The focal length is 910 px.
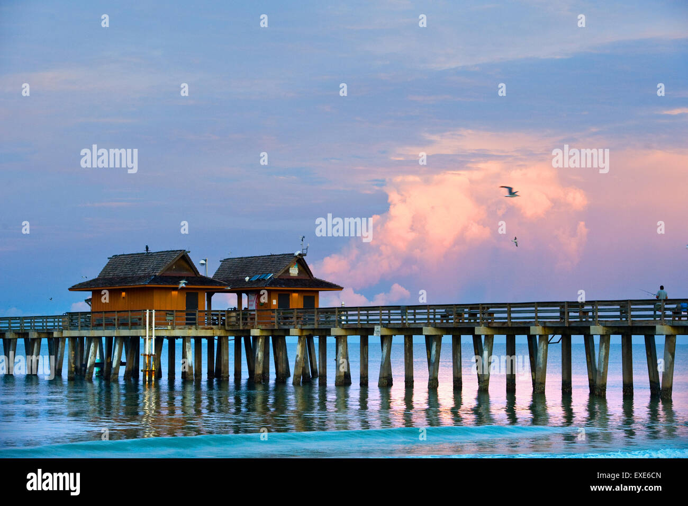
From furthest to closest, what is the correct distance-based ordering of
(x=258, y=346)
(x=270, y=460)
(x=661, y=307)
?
(x=258, y=346), (x=661, y=307), (x=270, y=460)

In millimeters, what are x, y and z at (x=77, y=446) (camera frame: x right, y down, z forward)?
(-7072, 5116, 24172)

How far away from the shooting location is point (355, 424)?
1105 inches

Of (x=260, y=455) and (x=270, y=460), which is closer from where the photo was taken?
(x=270, y=460)

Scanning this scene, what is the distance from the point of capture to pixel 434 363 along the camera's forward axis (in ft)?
123

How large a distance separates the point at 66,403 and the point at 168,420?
8365 millimetres

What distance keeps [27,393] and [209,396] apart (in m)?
9.85

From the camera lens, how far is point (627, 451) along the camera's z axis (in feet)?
74.2

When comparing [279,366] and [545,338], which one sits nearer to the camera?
[545,338]

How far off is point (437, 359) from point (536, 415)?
7.72 metres

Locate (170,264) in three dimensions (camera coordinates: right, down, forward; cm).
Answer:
(-830, 56, 4372)

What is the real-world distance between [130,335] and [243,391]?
7.17 meters

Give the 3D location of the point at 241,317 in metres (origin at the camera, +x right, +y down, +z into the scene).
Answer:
(-4.79, 3.00, 42.69)

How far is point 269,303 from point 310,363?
4.23m

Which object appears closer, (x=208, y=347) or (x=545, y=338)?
(x=545, y=338)

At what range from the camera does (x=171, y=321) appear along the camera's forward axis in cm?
4275

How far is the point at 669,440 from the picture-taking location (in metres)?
24.5

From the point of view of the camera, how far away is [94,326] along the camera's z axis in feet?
151

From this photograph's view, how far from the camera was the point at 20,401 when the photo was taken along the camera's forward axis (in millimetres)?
37562

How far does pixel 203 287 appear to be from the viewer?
44.1 metres

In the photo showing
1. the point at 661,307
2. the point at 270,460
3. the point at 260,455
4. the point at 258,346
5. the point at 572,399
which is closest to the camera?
the point at 270,460

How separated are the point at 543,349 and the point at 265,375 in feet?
52.5

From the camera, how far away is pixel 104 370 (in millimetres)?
48906
